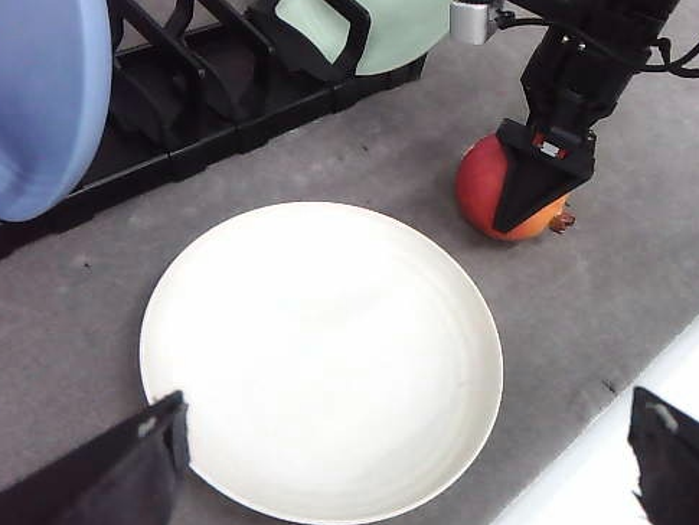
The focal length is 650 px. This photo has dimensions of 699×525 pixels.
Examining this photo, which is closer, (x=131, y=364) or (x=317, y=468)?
(x=317, y=468)

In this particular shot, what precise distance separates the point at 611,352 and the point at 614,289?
0.057 m

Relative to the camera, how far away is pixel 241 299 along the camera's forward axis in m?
0.399

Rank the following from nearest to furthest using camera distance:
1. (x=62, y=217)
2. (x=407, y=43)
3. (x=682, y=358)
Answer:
(x=62, y=217) < (x=682, y=358) < (x=407, y=43)

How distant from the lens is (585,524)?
0.360 m

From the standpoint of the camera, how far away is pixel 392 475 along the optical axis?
0.351 metres

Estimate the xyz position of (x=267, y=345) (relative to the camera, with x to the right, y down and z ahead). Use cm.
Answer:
(-4.7, 4.8, 38.8)

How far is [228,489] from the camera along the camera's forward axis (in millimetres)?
320

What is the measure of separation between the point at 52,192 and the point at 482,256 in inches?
10.81

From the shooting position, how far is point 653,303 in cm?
46.8

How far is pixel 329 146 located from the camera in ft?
1.661

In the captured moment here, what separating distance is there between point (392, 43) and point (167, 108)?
0.587ft

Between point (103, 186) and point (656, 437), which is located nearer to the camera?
point (656, 437)

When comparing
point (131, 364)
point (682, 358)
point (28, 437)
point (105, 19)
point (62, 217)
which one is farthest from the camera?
point (682, 358)

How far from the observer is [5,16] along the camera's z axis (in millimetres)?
387

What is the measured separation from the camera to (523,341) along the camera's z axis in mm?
429

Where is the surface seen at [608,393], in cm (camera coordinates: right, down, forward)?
(16.9, 8.5, 41.5)

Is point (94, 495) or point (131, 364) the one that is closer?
point (94, 495)

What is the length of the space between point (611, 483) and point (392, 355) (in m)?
0.150

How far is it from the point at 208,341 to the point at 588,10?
11.36 inches

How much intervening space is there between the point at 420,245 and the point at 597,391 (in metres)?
0.149

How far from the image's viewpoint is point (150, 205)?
1.447 feet

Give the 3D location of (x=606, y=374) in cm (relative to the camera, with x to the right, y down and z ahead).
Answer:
(17.0, 7.4, 42.3)
